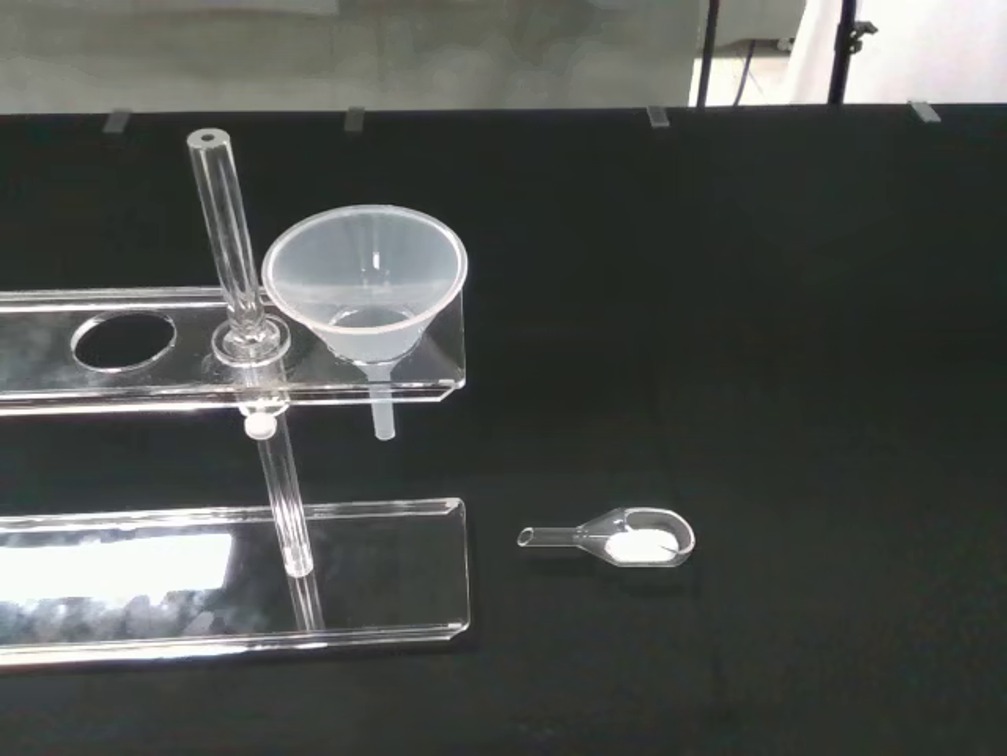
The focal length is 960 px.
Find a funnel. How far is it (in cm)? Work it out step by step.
Pixel: (365, 274)
Opposite edges: (326, 344), (459, 241)
Size in the image = sqrt((459 - 326)^2 + (344 - 241)^2) = 168 px
Physical size ≈ 7.5 cm
Depth = focal length * physical size / size in the image = 960 * 7.5 / 168 = 42.9 cm
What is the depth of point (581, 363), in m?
0.717
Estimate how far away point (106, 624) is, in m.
0.544
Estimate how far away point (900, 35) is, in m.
1.252
